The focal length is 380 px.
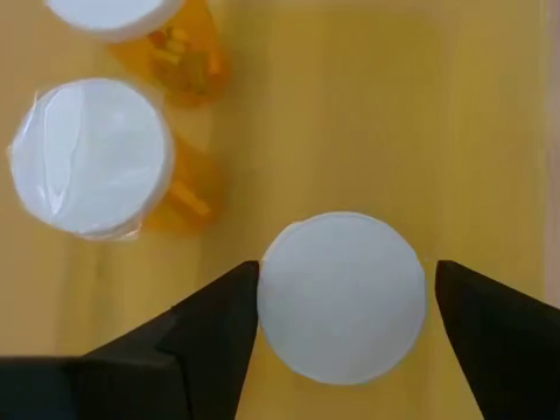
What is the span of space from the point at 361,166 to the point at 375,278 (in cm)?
8.2

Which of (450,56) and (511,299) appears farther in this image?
(450,56)

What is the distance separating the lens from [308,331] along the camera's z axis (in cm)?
9.5

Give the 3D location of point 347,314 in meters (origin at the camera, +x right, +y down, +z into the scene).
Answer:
(0.017, 0.027, 0.095)

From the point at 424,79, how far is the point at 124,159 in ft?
0.432

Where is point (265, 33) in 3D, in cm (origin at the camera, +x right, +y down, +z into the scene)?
(-0.6, -8.3, 17.9)

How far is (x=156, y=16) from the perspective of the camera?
0.379ft

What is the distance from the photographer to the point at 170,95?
0.597 feet

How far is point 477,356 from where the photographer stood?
0.080 metres

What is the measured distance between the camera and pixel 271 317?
97mm

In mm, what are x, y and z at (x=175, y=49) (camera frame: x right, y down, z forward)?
(-38, -59, 144)

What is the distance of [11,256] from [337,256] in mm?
165

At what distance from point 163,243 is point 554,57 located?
0.650 ft

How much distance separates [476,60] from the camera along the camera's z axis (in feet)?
0.543

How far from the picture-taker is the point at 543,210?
15.5cm

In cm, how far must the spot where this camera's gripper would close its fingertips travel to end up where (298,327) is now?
2.2

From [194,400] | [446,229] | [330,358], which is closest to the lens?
[194,400]

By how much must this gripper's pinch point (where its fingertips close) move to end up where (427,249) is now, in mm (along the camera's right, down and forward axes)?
(44, -3, 52)

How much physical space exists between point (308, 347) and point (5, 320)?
0.159 meters

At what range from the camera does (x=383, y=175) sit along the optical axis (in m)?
0.165

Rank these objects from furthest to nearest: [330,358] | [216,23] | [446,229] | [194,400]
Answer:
[216,23] > [446,229] > [330,358] > [194,400]

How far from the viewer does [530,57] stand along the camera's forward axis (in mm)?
163

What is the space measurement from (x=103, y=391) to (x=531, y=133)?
0.604 feet

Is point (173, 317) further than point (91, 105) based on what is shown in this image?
No

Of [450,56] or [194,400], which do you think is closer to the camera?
[194,400]

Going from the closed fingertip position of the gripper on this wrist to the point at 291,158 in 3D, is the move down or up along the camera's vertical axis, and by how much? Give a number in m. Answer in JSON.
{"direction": "up", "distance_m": 0.044}

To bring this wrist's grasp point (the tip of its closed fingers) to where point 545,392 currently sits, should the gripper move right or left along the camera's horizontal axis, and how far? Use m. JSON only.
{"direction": "right", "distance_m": 0.024}
